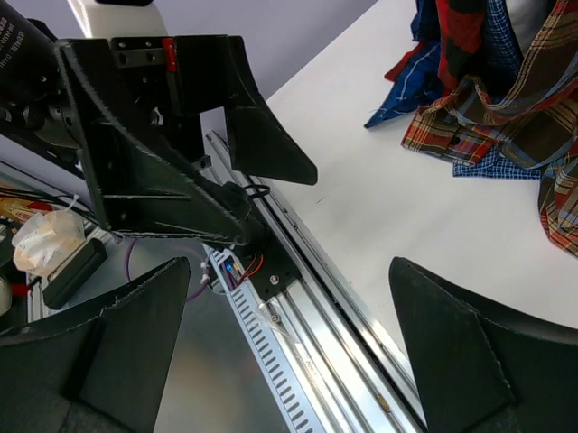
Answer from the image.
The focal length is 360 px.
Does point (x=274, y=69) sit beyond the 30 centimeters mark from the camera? yes
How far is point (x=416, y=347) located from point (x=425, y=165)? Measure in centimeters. 41.4 centimeters
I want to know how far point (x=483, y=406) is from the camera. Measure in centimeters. 7.8 centimeters
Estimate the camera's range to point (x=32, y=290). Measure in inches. 32.1 inches
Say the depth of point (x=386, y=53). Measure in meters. 0.616 meters
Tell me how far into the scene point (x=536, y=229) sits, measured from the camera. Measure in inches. 15.4 inches
